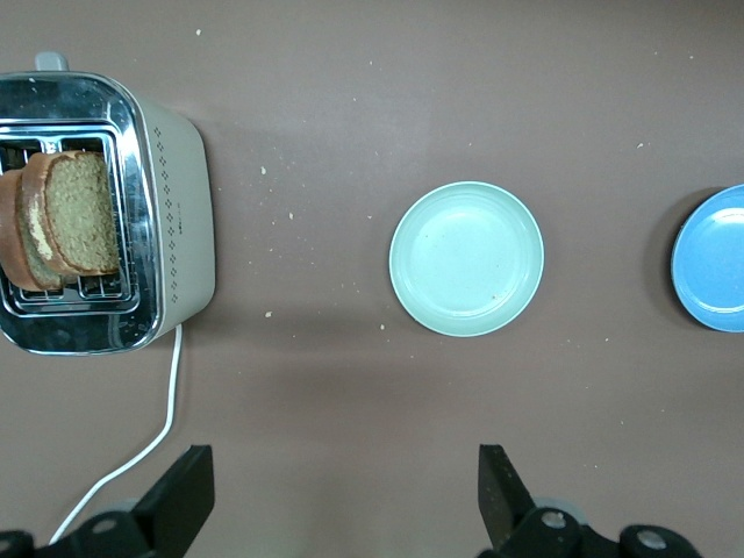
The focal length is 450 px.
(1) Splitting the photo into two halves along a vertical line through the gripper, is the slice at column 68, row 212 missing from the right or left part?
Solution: right
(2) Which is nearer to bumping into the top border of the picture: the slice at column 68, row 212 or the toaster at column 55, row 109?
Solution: the toaster
